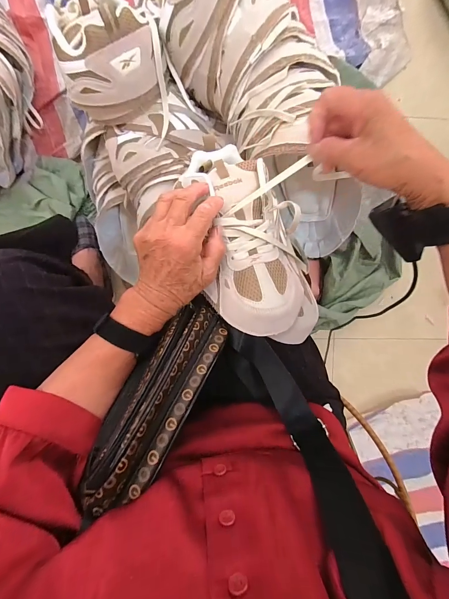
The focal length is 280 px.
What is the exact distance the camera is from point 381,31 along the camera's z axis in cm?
75.0

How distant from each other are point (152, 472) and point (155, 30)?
1.627 feet

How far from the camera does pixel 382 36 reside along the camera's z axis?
74.6 centimetres

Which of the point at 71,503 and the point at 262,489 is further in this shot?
the point at 71,503

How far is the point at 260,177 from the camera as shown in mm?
326

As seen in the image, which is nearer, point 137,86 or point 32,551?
point 32,551

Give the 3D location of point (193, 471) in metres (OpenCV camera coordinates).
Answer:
(-0.028, 0.155, 0.253)

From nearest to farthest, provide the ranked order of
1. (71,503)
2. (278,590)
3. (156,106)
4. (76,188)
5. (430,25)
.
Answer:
(278,590), (71,503), (156,106), (76,188), (430,25)

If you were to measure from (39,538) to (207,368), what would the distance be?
0.178 meters

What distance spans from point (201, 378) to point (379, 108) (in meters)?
0.283

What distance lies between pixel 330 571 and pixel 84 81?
21.25 inches

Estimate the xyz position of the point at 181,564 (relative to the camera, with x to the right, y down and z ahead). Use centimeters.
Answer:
(-2.8, 17.3, 18.3)

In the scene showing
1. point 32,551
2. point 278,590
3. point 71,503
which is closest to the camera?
point 278,590

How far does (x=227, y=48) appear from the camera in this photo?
0.368 meters

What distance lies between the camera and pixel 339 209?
461 millimetres

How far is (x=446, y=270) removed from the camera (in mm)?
271

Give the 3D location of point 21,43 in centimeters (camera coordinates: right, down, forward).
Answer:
(-43.7, -55.1, 60.5)

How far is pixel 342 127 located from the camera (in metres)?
0.276

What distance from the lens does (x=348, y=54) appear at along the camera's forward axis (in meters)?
0.729

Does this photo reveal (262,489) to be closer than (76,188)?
Yes

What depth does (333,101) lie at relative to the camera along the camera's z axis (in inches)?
10.09

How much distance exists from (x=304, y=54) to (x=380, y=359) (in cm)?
71.6

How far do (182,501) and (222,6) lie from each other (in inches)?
21.11
